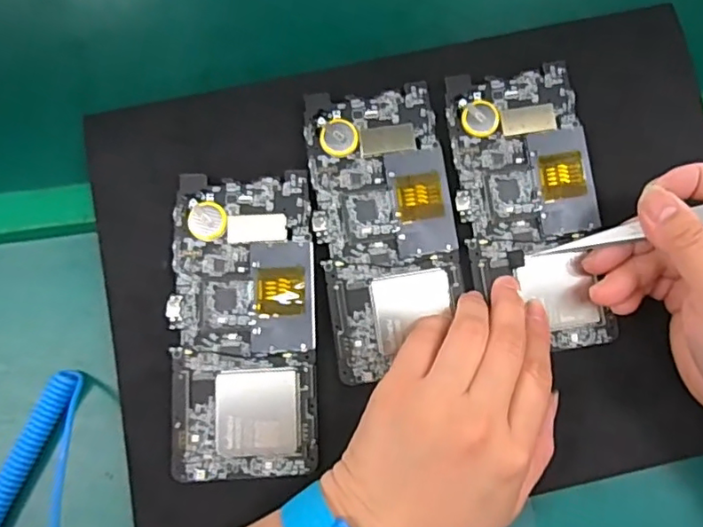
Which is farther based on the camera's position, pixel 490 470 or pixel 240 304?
pixel 240 304

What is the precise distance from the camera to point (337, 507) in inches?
10.12

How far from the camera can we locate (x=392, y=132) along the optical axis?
31.3cm

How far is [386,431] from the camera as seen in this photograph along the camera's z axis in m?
0.256

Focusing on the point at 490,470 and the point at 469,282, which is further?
the point at 469,282

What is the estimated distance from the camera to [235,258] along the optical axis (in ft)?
1.024

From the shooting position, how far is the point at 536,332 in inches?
11.28

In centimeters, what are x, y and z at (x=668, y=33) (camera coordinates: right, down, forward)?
(18.2, -13.2, 30.9)

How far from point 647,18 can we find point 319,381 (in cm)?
27.5

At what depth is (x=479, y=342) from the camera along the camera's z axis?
0.259m

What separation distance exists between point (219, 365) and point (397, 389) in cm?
9.9

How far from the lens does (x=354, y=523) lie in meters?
0.253

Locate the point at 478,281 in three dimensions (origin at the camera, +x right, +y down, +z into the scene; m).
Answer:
(0.069, 0.010, 0.307)

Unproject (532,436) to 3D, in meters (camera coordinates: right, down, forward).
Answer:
(0.081, 0.077, 0.257)

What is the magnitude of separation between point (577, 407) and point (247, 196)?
20.9 centimetres

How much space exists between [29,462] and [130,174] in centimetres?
15.7

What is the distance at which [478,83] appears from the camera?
0.310m

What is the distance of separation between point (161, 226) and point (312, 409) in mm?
124

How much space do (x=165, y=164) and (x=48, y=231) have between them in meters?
0.085

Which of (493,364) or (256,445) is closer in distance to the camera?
(493,364)

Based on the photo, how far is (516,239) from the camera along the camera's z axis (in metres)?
0.306
